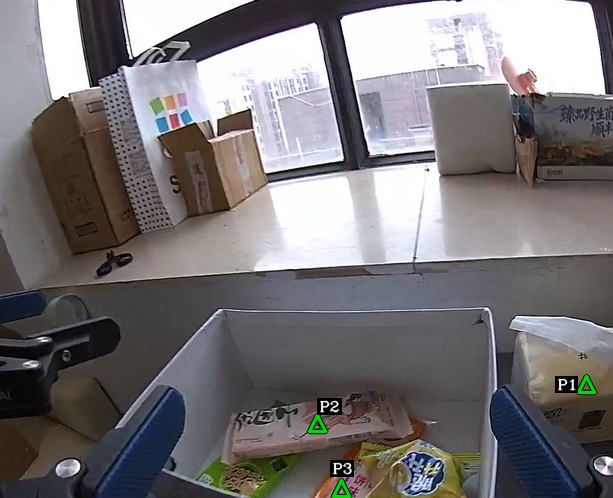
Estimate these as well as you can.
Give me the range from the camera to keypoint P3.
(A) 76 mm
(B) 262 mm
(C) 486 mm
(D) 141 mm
(B) 262 mm
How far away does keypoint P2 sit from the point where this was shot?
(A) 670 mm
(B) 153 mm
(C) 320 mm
(C) 320 mm
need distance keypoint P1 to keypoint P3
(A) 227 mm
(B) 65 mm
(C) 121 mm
(A) 227 mm
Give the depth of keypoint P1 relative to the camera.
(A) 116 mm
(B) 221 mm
(B) 221 mm
